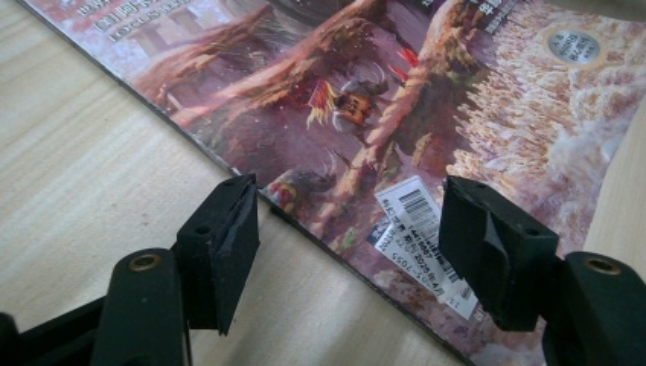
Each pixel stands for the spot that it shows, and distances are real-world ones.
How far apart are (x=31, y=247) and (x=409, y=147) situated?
128 millimetres

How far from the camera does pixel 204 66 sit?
130mm

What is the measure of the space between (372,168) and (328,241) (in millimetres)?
33

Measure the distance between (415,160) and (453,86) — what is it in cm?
4.7

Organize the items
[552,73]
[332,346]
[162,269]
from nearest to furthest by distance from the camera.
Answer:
[162,269] → [332,346] → [552,73]

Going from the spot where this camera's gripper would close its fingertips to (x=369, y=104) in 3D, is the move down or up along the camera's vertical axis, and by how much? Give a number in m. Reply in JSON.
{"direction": "up", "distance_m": 0.040}

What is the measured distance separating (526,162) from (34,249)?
0.177 m

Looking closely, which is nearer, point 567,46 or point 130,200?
point 130,200

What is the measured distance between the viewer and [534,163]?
13.8 centimetres

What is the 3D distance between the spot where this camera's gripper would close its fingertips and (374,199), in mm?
10

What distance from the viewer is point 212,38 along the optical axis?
0.137m

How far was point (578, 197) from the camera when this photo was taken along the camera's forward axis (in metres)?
0.135

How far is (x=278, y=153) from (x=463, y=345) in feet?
0.287

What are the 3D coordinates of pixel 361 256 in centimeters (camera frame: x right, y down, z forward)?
(1.3, 2.4, 10.9)

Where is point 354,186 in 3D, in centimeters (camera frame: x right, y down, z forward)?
(1.1, 0.1, 11.9)

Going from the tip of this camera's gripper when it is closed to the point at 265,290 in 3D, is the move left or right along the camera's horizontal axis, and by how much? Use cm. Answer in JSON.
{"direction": "left", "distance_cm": 2.7}

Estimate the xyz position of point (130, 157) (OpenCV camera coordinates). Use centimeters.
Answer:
(-6.6, -0.9, 11.2)

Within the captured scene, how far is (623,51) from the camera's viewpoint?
186 mm

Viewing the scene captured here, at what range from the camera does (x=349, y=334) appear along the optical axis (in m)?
0.100

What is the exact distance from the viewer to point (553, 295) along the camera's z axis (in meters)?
0.066

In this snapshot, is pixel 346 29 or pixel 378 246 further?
pixel 346 29

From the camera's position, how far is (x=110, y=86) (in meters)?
0.124

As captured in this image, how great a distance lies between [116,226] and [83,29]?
0.085 metres

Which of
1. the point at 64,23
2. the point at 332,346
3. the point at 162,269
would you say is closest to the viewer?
the point at 162,269

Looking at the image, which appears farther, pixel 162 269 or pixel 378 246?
pixel 378 246

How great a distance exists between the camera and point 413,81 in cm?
14.6

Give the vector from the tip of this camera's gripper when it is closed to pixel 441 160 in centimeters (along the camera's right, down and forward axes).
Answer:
(3.7, -1.6, 1.7)
